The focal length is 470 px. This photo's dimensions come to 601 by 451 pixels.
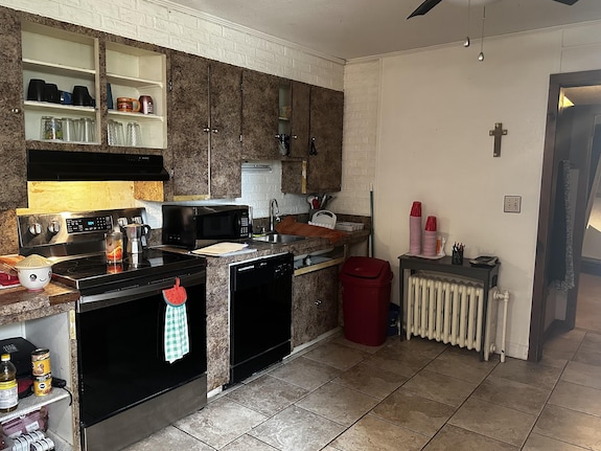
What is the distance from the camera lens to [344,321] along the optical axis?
4163mm

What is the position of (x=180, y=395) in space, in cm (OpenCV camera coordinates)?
(-72, 101, 279)

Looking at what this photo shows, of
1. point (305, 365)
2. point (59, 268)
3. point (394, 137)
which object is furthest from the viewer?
point (394, 137)

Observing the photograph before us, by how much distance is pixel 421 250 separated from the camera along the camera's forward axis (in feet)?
13.7

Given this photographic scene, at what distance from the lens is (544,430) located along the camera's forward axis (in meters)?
2.76

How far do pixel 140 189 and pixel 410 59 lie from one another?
2635 mm

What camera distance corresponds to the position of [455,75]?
398 cm

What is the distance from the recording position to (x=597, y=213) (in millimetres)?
7300

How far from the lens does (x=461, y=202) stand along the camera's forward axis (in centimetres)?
403

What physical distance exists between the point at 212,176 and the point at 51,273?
130cm

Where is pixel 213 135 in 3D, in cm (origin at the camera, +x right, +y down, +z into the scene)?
(-61, -63, 330)

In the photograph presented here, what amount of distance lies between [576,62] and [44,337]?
3.92 meters

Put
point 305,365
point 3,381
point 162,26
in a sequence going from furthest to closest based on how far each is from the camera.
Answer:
1. point 305,365
2. point 162,26
3. point 3,381

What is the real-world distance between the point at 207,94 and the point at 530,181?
2.55m

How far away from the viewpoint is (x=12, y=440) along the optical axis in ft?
7.25

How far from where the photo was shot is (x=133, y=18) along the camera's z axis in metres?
2.86

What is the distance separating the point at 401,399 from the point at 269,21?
2.80m

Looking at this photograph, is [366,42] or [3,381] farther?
[366,42]

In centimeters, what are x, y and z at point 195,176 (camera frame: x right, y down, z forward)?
(-72, -34, 321)

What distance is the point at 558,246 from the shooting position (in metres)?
4.15

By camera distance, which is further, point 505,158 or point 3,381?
point 505,158

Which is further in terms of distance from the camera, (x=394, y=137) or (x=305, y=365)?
(x=394, y=137)

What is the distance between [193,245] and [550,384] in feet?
8.92
